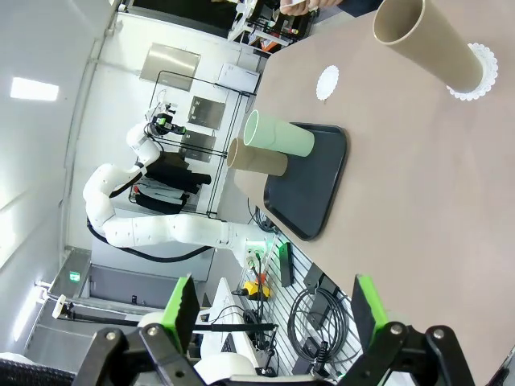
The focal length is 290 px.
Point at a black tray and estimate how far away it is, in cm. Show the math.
Position in the image: (298, 197)
Endpoints: (288, 226), (321, 125)
Span in the image = √((321 - 288)² + (226 - 125)²) = 106 px
True span ≈ 26.3 cm
Distance from the camera = focal length × true span / span in the image = 290 × 26.3 / 106 = 72.0 cm
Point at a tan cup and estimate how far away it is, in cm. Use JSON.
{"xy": [426, 34], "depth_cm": 23.4}
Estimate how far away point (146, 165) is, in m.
1.216
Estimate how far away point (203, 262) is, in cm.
470.1
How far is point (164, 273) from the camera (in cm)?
453.7
